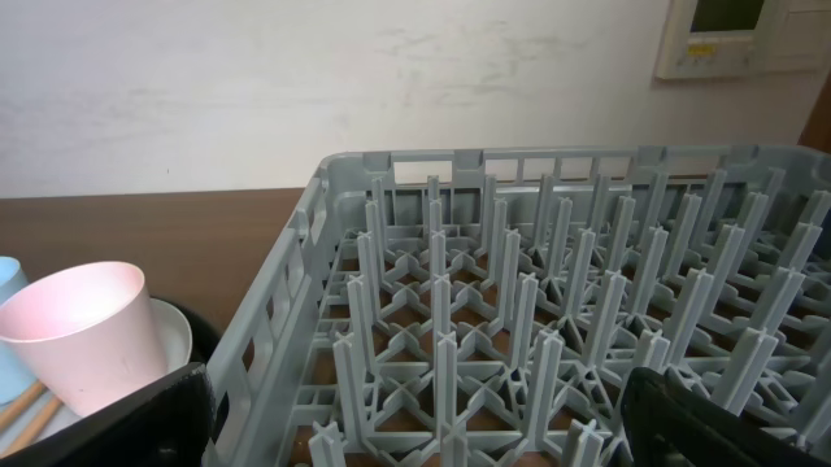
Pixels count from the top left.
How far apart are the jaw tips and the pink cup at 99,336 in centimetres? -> About 23.2 cm
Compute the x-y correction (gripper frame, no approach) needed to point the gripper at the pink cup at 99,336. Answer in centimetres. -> Left 18.0 cm, down 8.3 cm
